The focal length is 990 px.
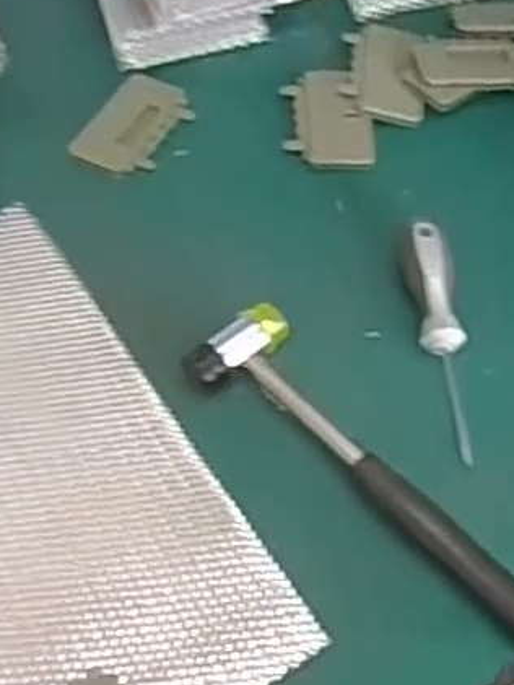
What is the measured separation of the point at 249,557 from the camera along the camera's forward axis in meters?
0.494

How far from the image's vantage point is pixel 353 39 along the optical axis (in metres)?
0.696

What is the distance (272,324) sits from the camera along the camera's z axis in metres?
0.560

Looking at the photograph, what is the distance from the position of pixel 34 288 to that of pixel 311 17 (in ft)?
1.006

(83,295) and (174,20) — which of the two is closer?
(83,295)

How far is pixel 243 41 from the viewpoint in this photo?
0.714 metres

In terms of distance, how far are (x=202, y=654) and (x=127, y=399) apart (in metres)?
0.148

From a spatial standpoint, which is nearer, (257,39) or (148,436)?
(148,436)

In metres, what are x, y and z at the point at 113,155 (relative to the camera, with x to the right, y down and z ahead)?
(-0.094, -0.121, 0.656)

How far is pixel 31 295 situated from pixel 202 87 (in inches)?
8.16

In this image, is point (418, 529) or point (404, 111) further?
point (404, 111)

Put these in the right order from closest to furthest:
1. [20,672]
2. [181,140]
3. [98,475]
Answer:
[20,672] → [98,475] → [181,140]

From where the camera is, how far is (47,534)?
0.514 meters

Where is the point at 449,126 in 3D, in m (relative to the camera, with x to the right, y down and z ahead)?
(0.130, -0.145, 0.679)

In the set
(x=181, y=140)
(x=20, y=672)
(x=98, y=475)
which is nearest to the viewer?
(x=20, y=672)

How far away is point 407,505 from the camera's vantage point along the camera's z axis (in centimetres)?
49.8

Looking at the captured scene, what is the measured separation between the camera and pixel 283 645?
18.35 inches

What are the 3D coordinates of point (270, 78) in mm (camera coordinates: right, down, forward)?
(9, -180, 694)

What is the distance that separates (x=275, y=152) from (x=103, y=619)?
322 millimetres

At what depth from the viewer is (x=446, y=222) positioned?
70.3 cm

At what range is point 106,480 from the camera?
528 mm

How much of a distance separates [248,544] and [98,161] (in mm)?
286

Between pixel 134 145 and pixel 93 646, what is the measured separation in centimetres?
33.3
